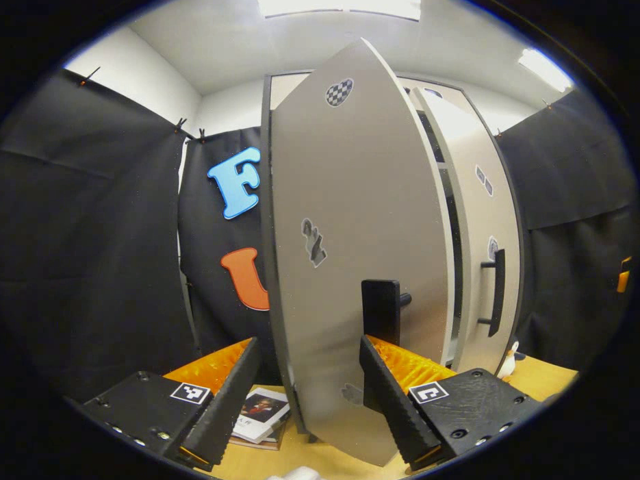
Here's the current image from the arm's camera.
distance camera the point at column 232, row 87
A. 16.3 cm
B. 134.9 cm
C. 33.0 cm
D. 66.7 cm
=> B.
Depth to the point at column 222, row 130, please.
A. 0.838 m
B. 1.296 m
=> B.
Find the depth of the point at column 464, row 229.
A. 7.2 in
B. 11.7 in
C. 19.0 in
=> A.
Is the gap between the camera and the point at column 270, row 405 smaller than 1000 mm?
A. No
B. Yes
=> B.
